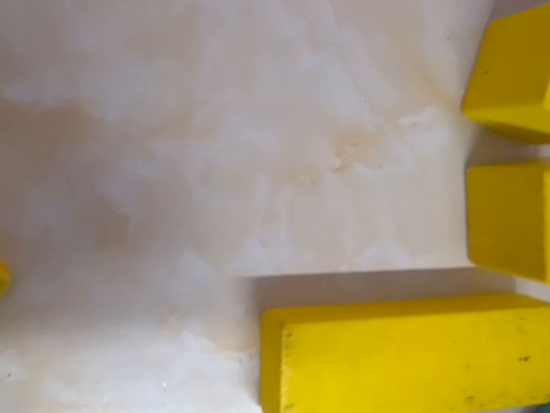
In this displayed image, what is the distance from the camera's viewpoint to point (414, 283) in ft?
0.594

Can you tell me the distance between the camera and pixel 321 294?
16.8cm

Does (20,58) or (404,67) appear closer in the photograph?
(20,58)

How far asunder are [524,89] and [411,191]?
0.129 ft

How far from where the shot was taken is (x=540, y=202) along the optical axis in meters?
0.161

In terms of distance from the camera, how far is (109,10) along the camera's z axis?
136mm

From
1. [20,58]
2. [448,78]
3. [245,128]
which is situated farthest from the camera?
[448,78]

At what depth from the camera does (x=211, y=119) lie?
15.0cm

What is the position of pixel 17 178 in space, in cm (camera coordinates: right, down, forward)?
(-6.7, -0.7, 13.0)

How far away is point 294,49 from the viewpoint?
0.520 feet

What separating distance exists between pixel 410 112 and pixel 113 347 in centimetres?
11.1

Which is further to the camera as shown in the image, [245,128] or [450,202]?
[450,202]

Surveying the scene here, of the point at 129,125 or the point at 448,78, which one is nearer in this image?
the point at 129,125

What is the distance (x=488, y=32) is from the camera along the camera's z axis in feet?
0.599

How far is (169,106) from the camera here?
145mm

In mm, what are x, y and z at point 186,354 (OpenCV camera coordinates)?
(-26, 40, 152)

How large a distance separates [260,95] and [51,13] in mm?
61

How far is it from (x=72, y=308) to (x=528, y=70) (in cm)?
13.9

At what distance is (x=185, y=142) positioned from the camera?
0.147m

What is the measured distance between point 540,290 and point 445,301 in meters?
0.044

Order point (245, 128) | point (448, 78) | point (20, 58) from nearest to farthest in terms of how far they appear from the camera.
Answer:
point (20, 58), point (245, 128), point (448, 78)

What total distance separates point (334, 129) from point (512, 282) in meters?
0.080

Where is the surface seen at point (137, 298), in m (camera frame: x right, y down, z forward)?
(-0.039, 0.024, 0.145)
